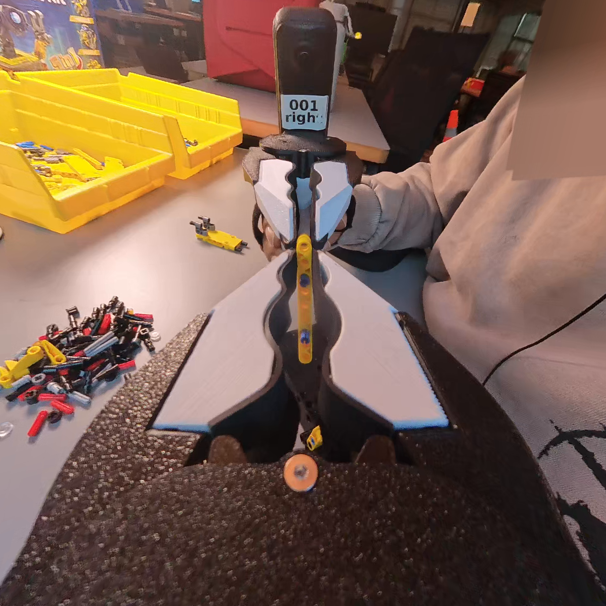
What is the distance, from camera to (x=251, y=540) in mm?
47

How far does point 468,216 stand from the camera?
0.29 metres

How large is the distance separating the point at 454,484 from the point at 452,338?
0.24 meters

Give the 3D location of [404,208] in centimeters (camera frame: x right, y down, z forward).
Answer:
(12.5, -11.7, 35.3)

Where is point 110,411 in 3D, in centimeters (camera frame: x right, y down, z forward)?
(-4.3, 2.4, 6.9)

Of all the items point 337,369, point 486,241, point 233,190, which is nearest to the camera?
point 337,369

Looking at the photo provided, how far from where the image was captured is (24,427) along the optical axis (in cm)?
20.6

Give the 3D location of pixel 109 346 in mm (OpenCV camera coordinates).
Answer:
(-157, 34, 247)

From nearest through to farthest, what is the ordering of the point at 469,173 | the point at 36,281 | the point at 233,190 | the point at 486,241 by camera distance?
the point at 486,241, the point at 36,281, the point at 469,173, the point at 233,190

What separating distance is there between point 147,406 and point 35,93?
648mm

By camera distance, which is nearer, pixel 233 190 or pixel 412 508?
pixel 412 508

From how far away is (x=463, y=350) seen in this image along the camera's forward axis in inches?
9.99

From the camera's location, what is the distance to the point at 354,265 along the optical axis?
400mm

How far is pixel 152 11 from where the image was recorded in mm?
2738

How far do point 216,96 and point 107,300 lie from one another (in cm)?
50.7

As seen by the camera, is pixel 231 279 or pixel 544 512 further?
pixel 231 279

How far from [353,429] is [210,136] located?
27.90 inches

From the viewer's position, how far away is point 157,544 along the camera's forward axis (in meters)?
0.05

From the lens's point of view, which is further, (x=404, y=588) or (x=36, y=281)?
(x=36, y=281)

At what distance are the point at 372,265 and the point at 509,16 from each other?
6977 millimetres

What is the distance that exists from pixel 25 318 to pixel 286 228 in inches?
10.28

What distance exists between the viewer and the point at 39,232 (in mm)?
350

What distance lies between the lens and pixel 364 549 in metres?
0.04
